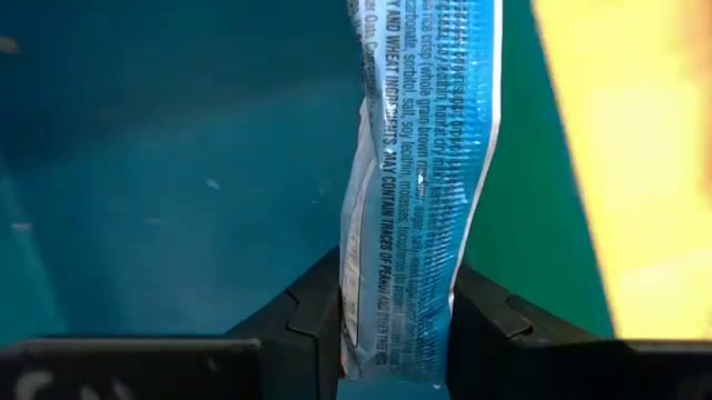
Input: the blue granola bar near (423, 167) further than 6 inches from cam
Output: no
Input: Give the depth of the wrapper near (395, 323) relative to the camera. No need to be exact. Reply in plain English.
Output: About 3 inches from the camera.
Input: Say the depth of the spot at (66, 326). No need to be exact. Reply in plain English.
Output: It's about 5 inches away.
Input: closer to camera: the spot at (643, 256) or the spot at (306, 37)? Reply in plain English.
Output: The spot at (306, 37).
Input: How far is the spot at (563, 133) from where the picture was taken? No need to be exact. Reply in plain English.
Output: 6 inches or so.
